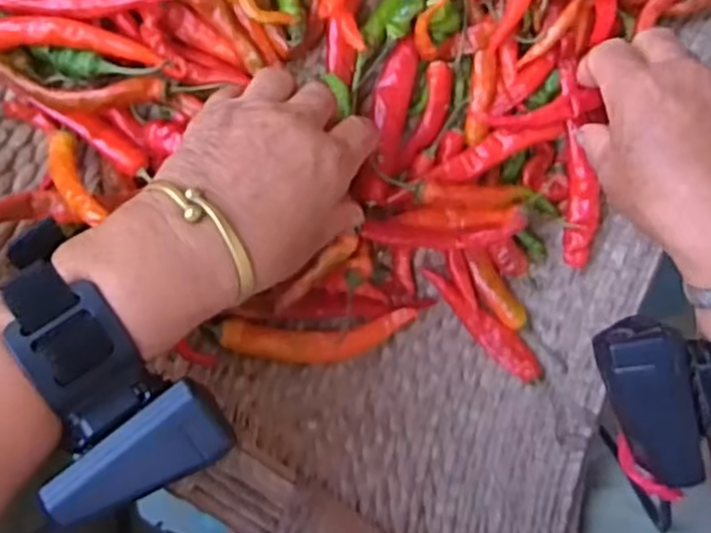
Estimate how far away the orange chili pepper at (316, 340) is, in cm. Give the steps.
Edges: (214, 332), (416, 318)
Actual span ≈ 10.7 cm
Span in pixels = √((416 - 214)² + (332 - 318)²) = 202 px
Focal length ≈ 750 px
Depth = focal length × actual span / span in pixels = 750 × 10.7 / 202 = 39.7 cm
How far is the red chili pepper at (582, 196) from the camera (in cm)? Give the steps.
Edges: (577, 128), (571, 268)
Actual span ≈ 7.7 cm
Span in pixels = √((577 - 571)² + (268 - 128)²) = 140 px
Depth = focal length × actual span / span in pixels = 750 × 7.7 / 140 = 41.2 cm
